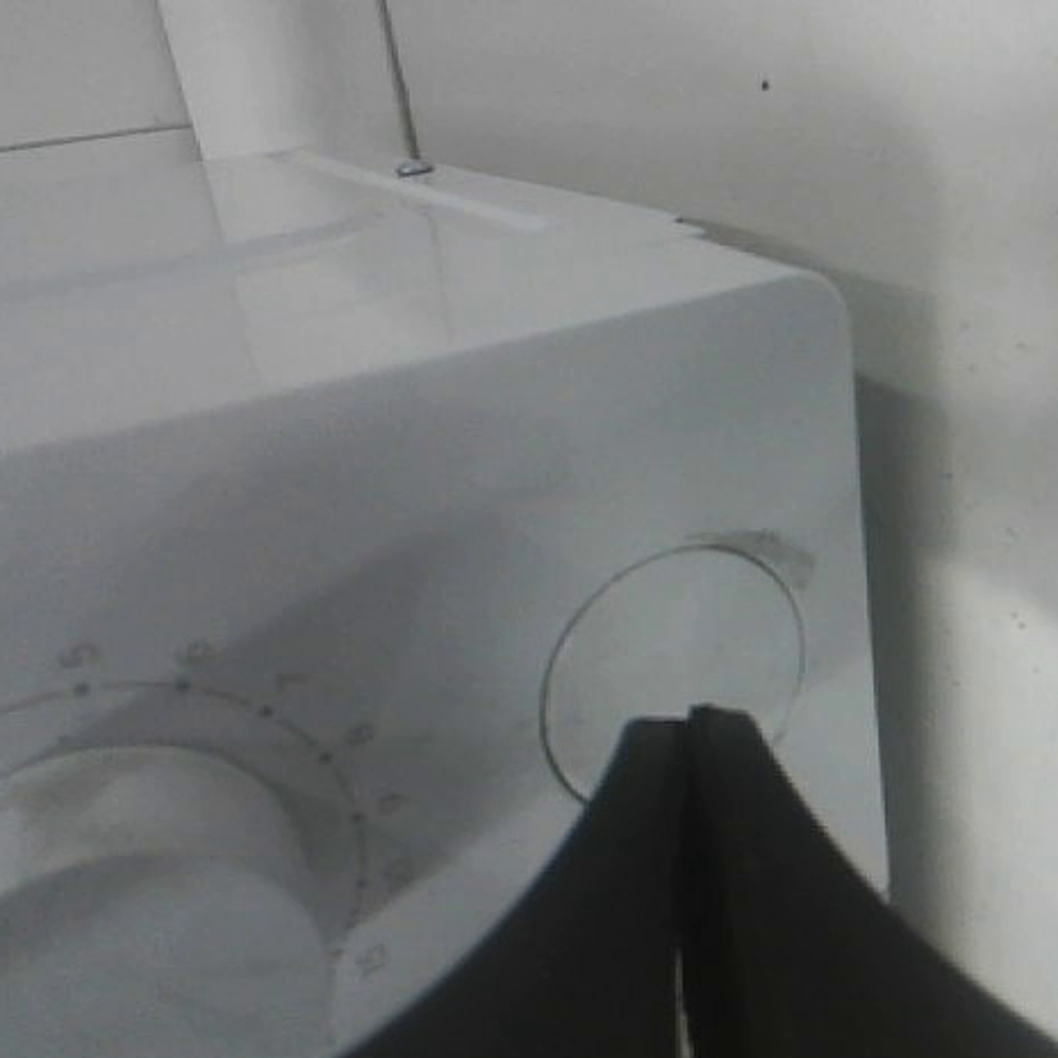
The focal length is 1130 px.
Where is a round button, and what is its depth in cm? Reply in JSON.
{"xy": [690, 626], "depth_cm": 13.3}
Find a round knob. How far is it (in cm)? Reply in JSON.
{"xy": [139, 945], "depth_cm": 9.7}
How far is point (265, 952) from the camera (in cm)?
10.2
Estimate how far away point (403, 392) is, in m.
0.11
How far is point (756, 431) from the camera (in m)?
0.13
